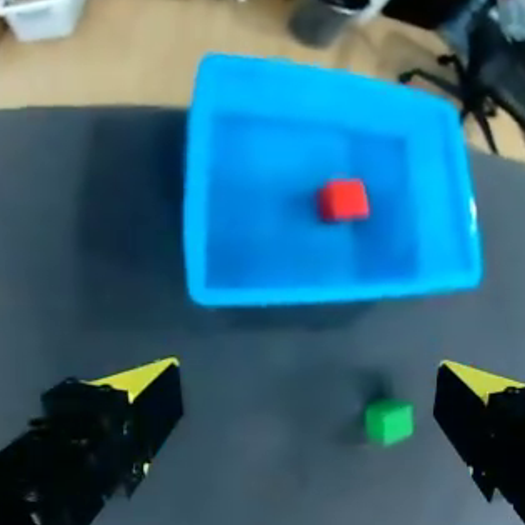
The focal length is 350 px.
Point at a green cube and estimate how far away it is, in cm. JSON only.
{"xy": [389, 419], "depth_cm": 26.4}
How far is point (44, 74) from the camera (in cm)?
85.0
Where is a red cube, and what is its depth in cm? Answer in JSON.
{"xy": [342, 200], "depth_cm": 27.7}
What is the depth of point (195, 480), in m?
0.22
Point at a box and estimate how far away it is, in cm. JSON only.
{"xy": [219, 230], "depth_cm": 26.7}
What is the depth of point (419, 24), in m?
1.48
